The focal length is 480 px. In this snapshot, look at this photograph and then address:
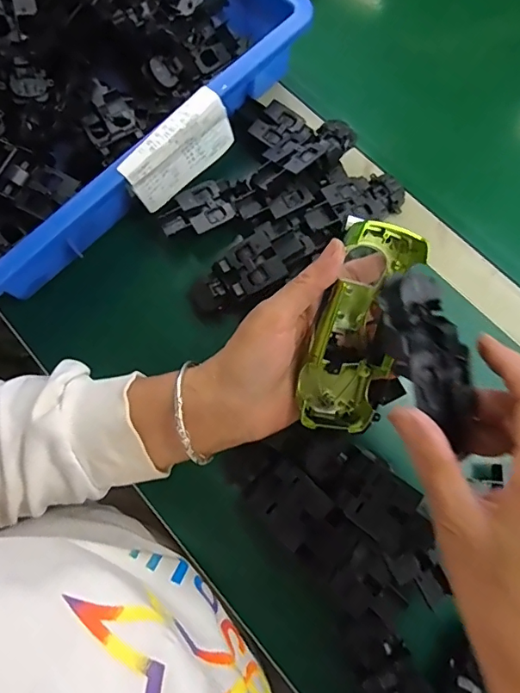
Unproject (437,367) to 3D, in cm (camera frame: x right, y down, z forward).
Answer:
(9.4, 0.9, 26.0)

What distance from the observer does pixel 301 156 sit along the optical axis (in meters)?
0.39

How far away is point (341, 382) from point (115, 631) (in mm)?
186

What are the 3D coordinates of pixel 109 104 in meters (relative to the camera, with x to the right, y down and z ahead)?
(-0.136, -0.219, 0.407)

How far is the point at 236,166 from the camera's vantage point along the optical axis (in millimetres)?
454

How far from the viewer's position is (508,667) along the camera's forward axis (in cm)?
22.0

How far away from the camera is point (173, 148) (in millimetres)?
365

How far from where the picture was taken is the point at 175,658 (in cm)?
25.2

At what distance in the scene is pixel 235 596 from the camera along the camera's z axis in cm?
37.7

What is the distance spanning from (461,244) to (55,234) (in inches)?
13.27

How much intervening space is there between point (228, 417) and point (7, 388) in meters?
0.16

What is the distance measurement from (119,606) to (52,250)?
242mm

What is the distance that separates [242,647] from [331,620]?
63mm

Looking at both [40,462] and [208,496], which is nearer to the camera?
[40,462]

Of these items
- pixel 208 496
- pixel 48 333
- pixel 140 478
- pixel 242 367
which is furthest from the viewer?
pixel 48 333

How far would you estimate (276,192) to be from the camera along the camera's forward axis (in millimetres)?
400

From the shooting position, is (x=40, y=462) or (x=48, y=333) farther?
(x=48, y=333)

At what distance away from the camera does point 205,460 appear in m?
0.32

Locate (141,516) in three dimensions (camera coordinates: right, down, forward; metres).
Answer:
(-0.101, 0.140, 0.426)

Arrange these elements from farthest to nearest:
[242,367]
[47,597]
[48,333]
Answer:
[48,333]
[242,367]
[47,597]

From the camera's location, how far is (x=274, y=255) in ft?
1.27

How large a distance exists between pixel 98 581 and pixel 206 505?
125mm
